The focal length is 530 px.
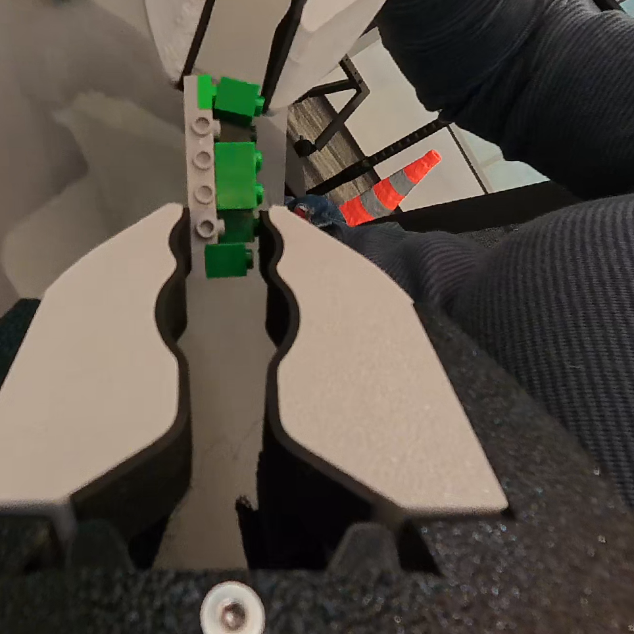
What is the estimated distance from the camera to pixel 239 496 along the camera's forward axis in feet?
0.617

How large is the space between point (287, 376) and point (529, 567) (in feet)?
0.118

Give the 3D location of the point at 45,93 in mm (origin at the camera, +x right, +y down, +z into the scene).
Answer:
(-101, -83, 173)

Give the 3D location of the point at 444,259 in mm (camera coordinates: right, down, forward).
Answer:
(64, -33, 297)

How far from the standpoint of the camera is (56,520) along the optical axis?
6.1cm

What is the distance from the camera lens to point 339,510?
0.240 ft

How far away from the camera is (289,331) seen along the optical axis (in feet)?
0.309

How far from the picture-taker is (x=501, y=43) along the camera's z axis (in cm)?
31.9

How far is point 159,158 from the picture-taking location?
230 millimetres

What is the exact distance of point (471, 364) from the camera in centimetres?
8.9

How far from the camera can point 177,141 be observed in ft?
0.831

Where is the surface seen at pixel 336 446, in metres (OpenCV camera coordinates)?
(0.002, 0.016, 0.074)

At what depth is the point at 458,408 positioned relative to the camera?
3.24 inches
